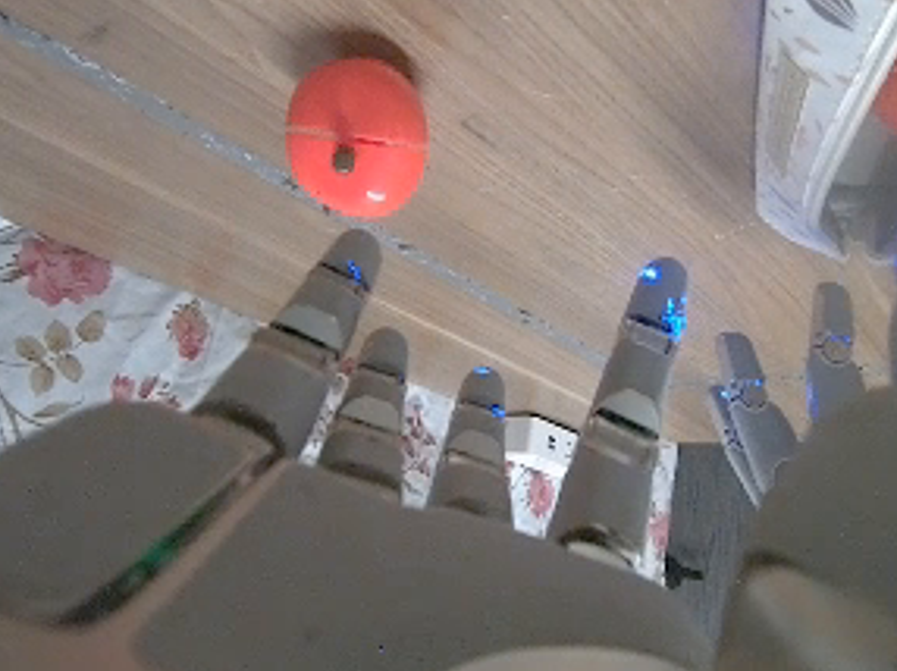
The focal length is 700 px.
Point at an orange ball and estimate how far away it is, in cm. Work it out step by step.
Position in the image: (355, 130)
Opposite edges: (286, 139), (428, 139)
Size in the image = 428 − 286 = 142 px
Real size ≈ 5.4 cm
Depth = focal length × real size / size in the image = 700 × 5.4 / 142 = 26.6 cm
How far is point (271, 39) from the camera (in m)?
0.29
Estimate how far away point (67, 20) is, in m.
0.29
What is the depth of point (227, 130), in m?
0.35
